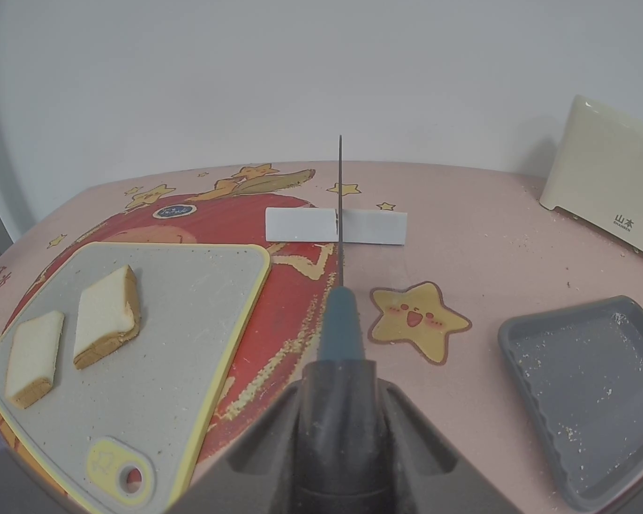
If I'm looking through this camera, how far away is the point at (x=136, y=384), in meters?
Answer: Approx. 0.107 meters.
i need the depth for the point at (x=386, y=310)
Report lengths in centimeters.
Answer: Approx. 14.3 centimeters.
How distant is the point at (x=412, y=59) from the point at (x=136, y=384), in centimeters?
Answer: Approx. 47.1 centimeters.
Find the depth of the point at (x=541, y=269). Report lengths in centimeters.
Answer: Approx. 15.8 centimeters.
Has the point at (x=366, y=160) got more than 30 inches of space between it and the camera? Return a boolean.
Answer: False
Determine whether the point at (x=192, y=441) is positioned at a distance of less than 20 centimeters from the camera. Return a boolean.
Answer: True
